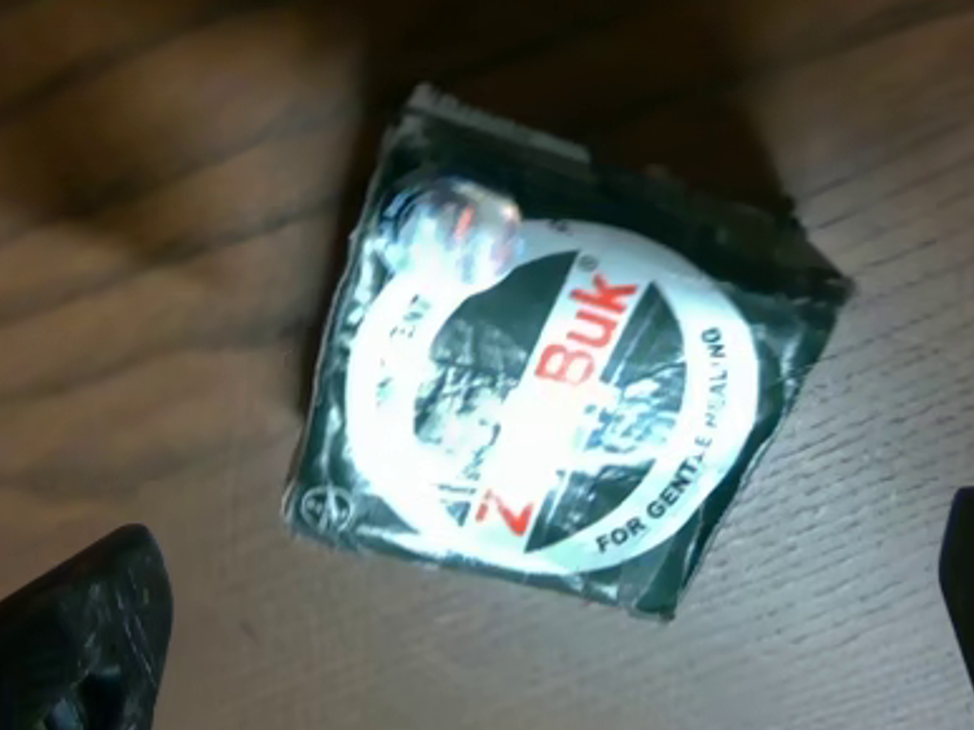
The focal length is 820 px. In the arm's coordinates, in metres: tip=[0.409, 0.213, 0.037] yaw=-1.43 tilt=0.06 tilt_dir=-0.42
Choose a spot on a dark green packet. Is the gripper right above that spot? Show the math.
Dark green packet: pixel (582, 315)
Spot straight below the gripper: (529, 485)
Gap right in the image ≈ 0.007 m
Gap up in the image ≈ 0.025 m
Image right, in the arm's axes = (cos(yaw), sin(yaw)) = (cos(-1.43), sin(-1.43)) = (0.140, -0.990)
Image up, in the arm's axes = (-sin(yaw), cos(yaw)) = (0.990, 0.140)
Move = gap right × image right + gap up × image up = 0.007 × (0.140, -0.990) + 0.025 × (0.990, 0.140) = (0.026, -0.003) m
New position = tip + move = (0.409, 0.213) + (0.026, -0.003) = (0.435, 0.210) m
Length of the move = √(0.026² + (-0.003)²) = 0.026 m
Lined up (within 0.02 m)? 0.026 ≥ 0.02, so no
